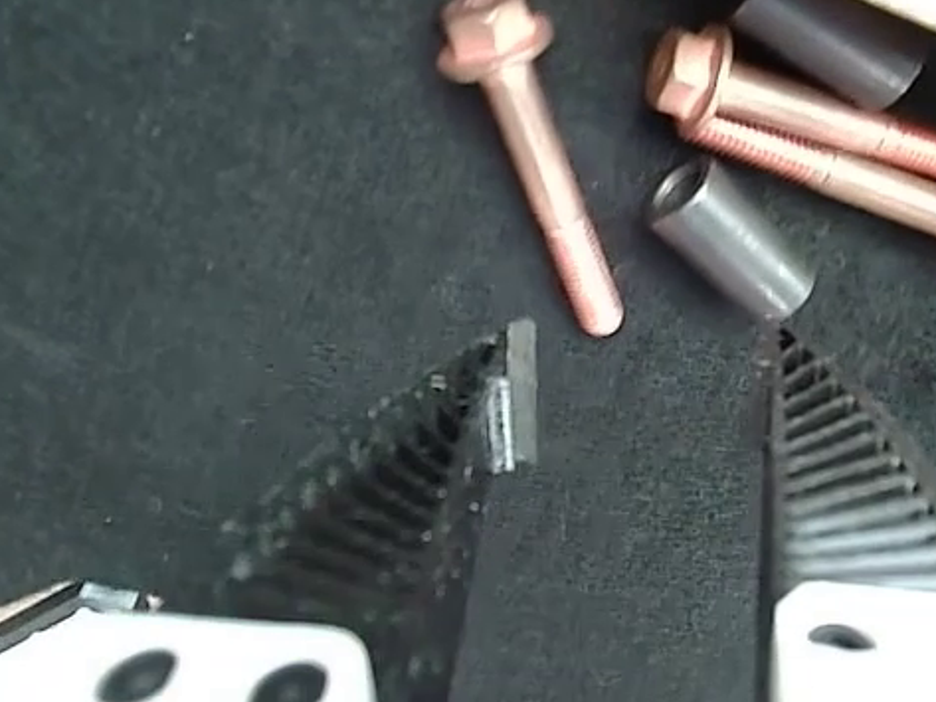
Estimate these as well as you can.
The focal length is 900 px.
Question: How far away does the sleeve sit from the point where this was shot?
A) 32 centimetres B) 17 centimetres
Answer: B) 17 centimetres

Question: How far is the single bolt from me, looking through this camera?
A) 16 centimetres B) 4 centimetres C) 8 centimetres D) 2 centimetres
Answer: A) 16 centimetres

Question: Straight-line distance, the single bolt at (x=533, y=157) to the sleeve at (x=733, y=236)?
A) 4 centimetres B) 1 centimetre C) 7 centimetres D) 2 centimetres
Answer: A) 4 centimetres

